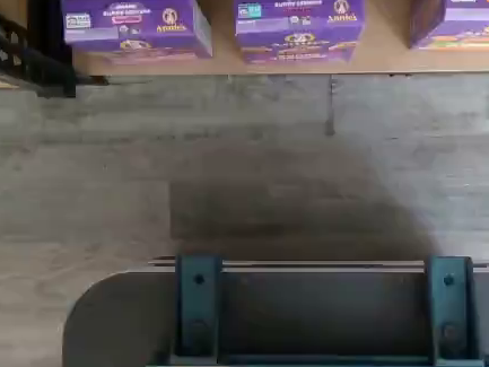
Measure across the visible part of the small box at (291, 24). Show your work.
True size ≈ 13.6 cm
Opposite edges: (235, 26), (364, 23)
Size in pixels = √((364 - 235)² + (26 - 23)²) = 129 px
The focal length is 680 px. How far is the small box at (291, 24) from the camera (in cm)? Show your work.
Distance from the camera = focal length · true size / size in pixels = 680 · 13.6 / 129 = 71.7 cm
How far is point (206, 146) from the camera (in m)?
1.003
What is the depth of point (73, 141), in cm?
100.9
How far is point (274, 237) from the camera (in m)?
1.000
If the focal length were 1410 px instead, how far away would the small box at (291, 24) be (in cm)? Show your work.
Distance from the camera = focal length · true size / size in pixels = 1410 · 13.6 / 129 = 148.7 cm
